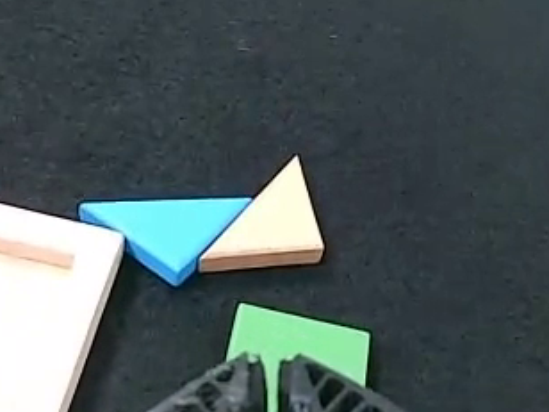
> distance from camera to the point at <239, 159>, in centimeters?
Around 23.9 cm.
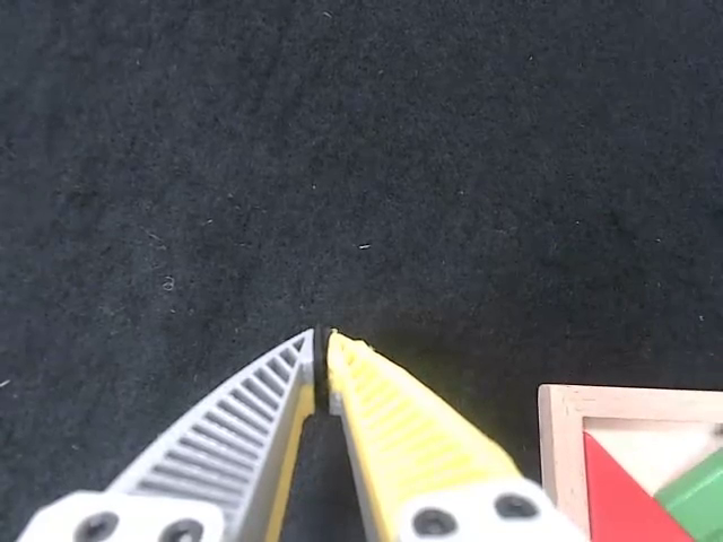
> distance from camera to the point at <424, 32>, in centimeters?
Around 20.4 cm.
